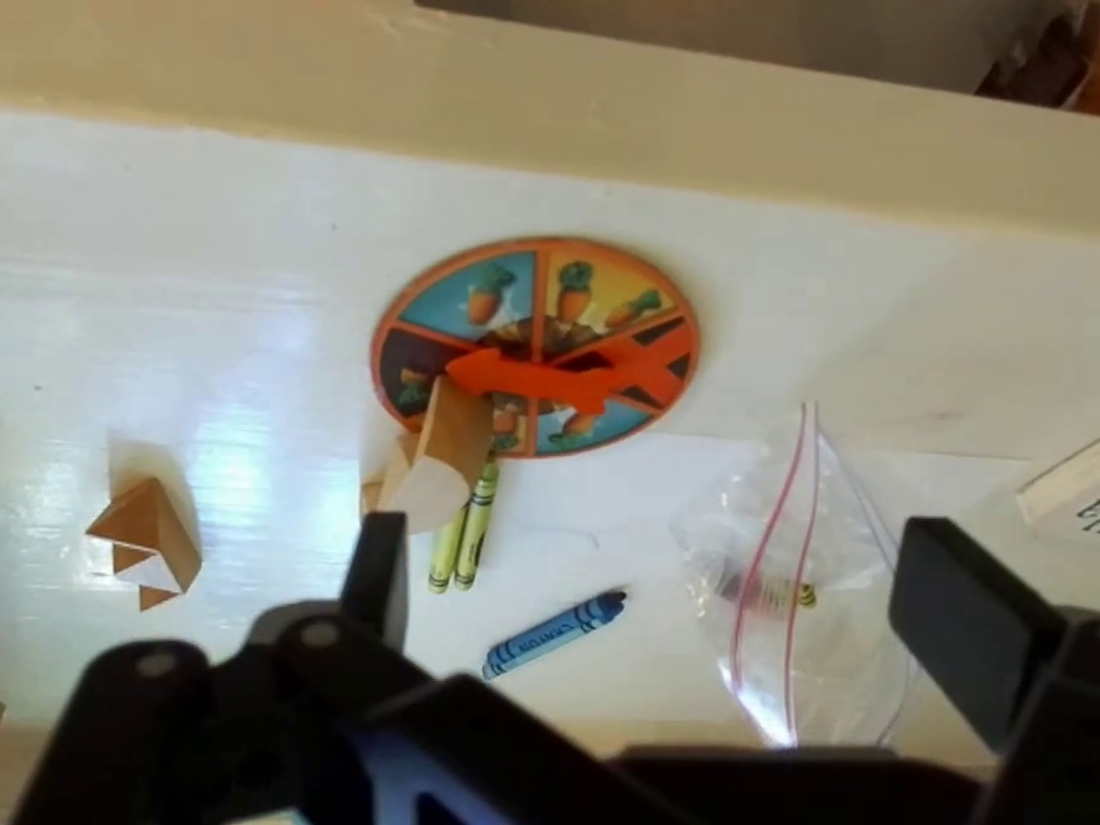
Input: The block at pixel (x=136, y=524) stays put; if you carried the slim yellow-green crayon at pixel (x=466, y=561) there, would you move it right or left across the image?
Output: Left.
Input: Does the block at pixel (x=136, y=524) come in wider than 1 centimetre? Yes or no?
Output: Yes.
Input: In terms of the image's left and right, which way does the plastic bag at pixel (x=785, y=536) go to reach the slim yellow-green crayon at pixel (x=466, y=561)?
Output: Left.
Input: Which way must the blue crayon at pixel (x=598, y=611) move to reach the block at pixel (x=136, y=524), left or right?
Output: Left.
